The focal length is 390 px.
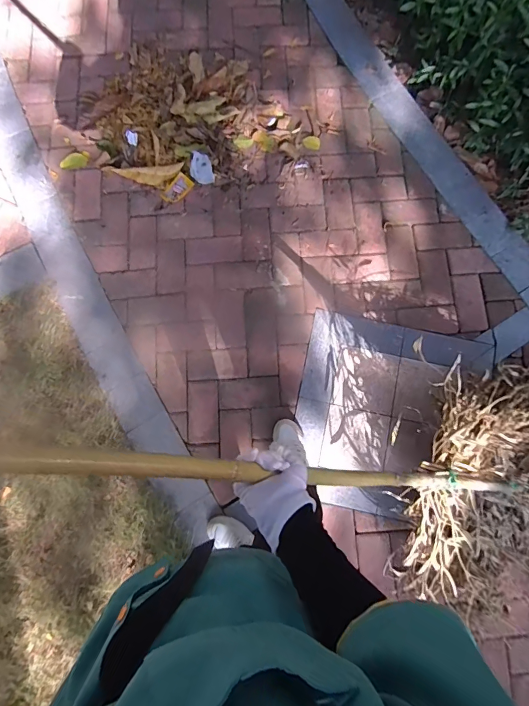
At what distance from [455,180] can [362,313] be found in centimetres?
61.5

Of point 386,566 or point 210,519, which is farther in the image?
point 210,519

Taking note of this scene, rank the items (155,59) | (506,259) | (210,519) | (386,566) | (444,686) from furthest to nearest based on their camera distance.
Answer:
(155,59), (506,259), (210,519), (386,566), (444,686)

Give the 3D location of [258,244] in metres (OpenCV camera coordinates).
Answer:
(-0.022, -0.377, 1.350)

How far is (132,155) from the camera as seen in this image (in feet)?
4.607

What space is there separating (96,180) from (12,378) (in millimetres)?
747

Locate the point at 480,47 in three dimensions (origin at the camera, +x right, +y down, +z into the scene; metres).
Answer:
(0.682, -0.964, 1.229)

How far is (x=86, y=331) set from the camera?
1.306 meters

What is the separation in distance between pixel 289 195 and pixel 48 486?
1.237 m

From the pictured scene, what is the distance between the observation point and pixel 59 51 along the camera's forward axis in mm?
1552

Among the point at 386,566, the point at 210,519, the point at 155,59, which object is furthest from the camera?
the point at 155,59

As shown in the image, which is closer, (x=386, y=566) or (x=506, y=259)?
(x=386, y=566)

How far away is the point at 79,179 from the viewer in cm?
140.8

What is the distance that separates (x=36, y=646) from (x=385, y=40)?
246.0 centimetres

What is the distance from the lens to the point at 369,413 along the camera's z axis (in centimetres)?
123.6

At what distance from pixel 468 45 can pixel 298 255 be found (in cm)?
86.2

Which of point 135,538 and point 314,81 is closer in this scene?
point 135,538

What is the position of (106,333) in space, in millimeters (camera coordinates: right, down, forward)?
(-530, -66, 1305)

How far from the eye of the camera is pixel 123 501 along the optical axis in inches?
46.63

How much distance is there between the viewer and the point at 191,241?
4.471 feet

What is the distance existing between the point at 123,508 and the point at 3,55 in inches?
70.70

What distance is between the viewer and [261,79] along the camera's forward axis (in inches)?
58.67

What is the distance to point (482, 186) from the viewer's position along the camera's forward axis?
147.1 cm
